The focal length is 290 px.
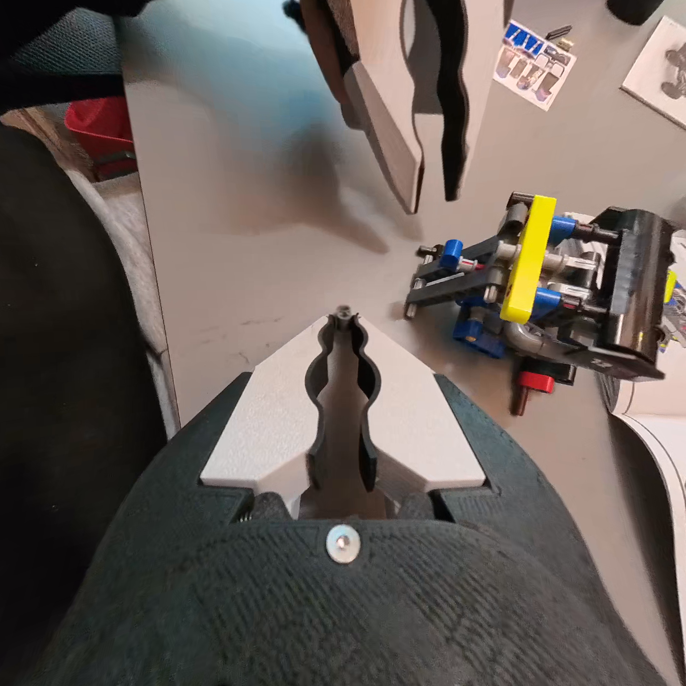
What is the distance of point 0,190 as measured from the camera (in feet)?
0.488

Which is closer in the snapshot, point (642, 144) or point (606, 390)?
point (606, 390)

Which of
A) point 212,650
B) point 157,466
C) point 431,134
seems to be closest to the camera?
point 212,650

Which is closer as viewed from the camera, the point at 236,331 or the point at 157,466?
the point at 157,466

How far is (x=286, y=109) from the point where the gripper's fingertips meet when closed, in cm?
15.0

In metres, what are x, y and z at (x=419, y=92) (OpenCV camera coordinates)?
(0.041, -0.134, 0.154)

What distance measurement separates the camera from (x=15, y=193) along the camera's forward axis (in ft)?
0.501

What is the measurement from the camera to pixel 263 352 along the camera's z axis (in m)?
0.146

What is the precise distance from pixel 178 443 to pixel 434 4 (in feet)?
0.624

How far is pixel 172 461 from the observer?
0.067m

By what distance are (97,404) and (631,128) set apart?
42.3 cm

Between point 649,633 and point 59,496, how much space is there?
10.60 inches

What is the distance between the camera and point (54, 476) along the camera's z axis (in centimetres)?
11.7

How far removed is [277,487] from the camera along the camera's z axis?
66 mm

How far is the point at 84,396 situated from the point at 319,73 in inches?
9.81

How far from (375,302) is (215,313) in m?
0.085

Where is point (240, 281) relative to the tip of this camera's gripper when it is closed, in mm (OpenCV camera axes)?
(-55, -18, 2)

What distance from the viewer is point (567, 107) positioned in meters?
0.235

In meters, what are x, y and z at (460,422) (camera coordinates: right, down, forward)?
(0.031, 0.021, 0.077)

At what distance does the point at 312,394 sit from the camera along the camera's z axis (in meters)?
0.100

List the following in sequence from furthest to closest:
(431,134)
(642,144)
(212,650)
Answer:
(642,144) > (431,134) > (212,650)

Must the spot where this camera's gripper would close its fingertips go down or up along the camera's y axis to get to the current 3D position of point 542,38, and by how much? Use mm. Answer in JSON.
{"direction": "up", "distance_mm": 256}

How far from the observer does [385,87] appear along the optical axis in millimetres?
116

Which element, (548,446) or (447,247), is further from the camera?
(548,446)

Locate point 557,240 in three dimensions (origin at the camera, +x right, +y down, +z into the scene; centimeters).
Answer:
(8.5, -4.1, 11.5)

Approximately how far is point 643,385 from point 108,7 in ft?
1.236

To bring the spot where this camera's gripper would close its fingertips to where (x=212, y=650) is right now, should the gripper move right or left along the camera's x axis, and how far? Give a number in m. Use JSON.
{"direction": "left", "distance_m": 0.018}
